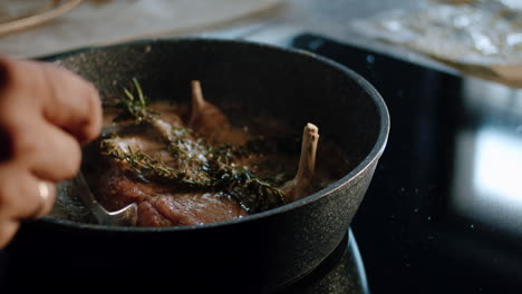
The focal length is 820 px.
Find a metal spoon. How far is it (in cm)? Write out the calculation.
Location: (103, 213)
Edge pixels: (73, 183), (134, 225)
Span in the image = √((134 − 73)² + (225 − 183)²) = 74 px
Physical span ≈ 4.9 cm
Depth = focal length × physical span ÷ span in the image = 820 × 4.9 ÷ 74 = 54.3 cm
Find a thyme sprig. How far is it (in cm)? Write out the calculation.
Location: (201, 170)
Edge pixels: (118, 117), (281, 204)
Span in the image = √((281 − 118)² + (204 − 117)²) = 185 px
Physical span ≈ 12.8 cm
Depth = focal length × physical span ÷ span in the image = 820 × 12.8 ÷ 185 = 56.7 cm
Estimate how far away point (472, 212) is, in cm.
58.3
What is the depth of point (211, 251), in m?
0.458
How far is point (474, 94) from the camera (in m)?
0.743
